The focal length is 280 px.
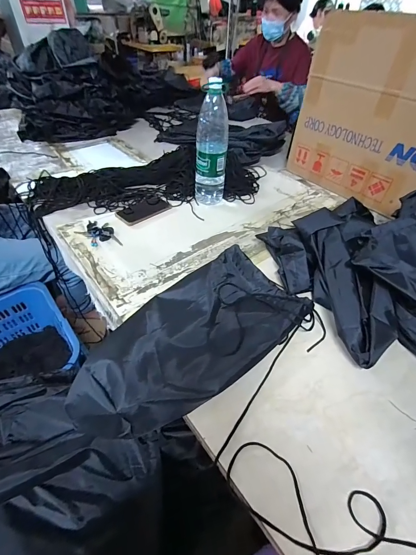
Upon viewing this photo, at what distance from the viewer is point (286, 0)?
4.370 ft

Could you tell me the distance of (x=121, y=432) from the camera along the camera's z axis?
0.416 m

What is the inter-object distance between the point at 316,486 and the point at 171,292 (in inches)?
14.77

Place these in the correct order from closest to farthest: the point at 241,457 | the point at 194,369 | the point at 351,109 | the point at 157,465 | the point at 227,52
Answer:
the point at 241,457
the point at 194,369
the point at 157,465
the point at 351,109
the point at 227,52

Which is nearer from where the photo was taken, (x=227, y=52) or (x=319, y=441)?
(x=319, y=441)

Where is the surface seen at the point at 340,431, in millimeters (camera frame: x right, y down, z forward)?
(206, 240, 437)

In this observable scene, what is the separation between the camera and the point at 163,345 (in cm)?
47.3

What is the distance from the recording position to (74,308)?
1.137m

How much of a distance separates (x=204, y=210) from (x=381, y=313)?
542mm

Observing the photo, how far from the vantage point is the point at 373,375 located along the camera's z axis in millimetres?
499

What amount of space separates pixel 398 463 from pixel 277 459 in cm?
17.6

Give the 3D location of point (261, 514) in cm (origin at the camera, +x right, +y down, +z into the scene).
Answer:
(6.8, 30.3, 36.0)

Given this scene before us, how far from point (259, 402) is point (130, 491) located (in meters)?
0.317

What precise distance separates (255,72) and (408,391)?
173.8cm

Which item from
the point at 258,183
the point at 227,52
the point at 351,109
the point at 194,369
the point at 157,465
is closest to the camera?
the point at 194,369

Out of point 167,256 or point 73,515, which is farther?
point 167,256

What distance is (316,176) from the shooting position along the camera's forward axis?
101.8cm

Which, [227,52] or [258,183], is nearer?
[258,183]

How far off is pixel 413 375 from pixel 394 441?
5.27 inches

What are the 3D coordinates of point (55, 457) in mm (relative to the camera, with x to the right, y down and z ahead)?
(-250, 294, 460)

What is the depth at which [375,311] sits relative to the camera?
536 mm

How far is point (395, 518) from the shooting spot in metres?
0.363

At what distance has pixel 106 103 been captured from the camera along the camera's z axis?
3.894 feet
